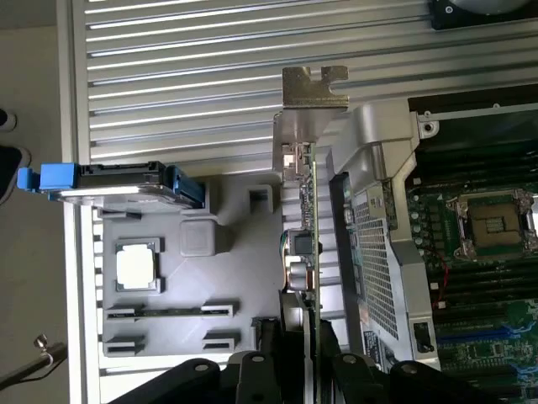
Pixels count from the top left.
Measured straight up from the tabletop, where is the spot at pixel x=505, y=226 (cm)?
2.3cm.
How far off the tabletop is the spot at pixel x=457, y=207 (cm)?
2.4cm.
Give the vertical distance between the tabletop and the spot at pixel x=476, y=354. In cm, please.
1.8cm.
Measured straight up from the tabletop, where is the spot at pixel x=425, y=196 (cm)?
2.0cm.
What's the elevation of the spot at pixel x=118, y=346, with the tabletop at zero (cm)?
3.0cm.
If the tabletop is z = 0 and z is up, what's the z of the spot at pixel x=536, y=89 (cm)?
17.1cm.
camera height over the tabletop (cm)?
40.4cm.
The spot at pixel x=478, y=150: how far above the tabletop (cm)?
2.3cm.
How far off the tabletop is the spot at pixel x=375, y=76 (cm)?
0.0cm.
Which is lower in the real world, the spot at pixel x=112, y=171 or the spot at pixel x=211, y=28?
The spot at pixel x=211, y=28.
